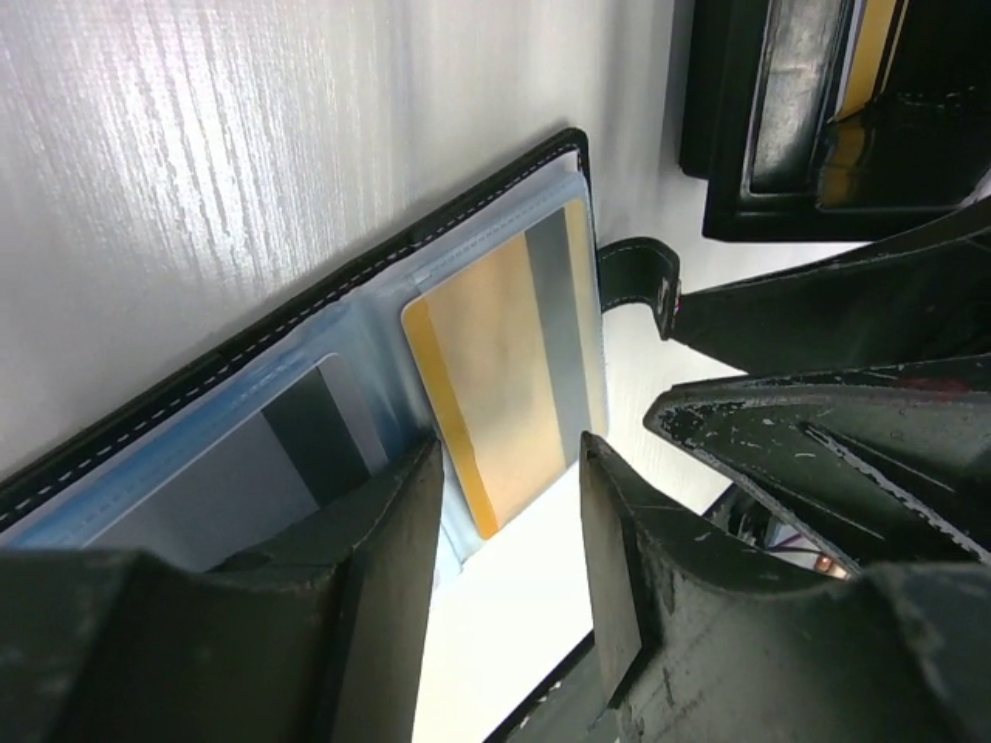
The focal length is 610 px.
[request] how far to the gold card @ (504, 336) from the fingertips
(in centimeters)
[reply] 2.8
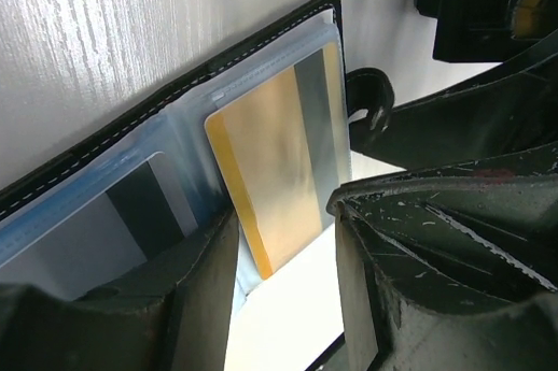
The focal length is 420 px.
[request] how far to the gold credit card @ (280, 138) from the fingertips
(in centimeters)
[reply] 2.8
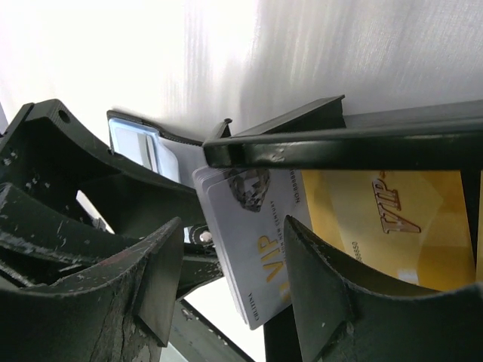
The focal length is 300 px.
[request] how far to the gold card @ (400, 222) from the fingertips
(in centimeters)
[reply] 7.7
